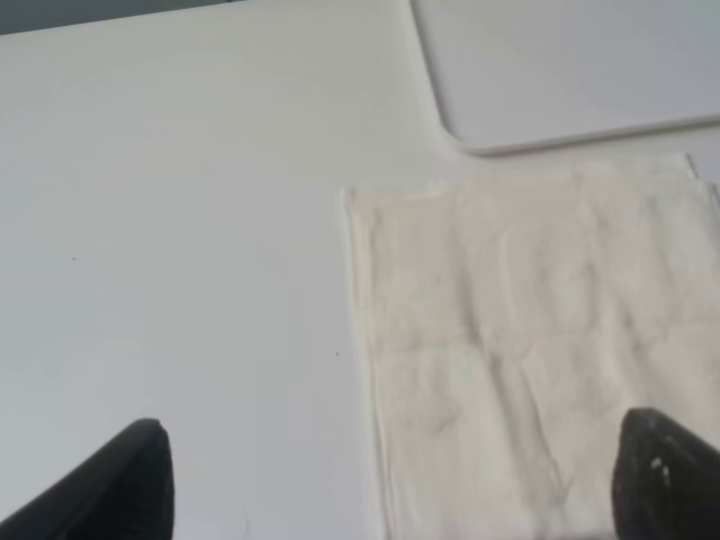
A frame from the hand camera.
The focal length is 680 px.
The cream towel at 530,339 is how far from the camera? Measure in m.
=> 0.423
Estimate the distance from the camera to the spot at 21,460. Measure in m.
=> 0.395
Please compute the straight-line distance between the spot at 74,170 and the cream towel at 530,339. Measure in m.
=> 0.352
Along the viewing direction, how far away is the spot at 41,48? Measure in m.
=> 0.597
